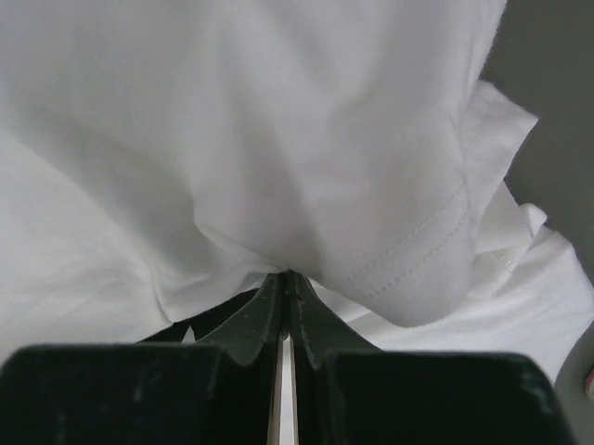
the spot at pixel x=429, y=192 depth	8.8 centimetres
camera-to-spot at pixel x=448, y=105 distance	8.8 centimetres
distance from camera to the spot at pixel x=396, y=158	9.4 centimetres
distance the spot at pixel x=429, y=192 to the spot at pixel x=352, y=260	2.6 centimetres
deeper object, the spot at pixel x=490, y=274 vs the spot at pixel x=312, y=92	The spot at pixel x=490, y=274
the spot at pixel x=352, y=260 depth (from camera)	9.5 centimetres
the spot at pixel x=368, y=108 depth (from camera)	10.1 centimetres
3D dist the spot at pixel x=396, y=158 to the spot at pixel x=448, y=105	1.7 centimetres
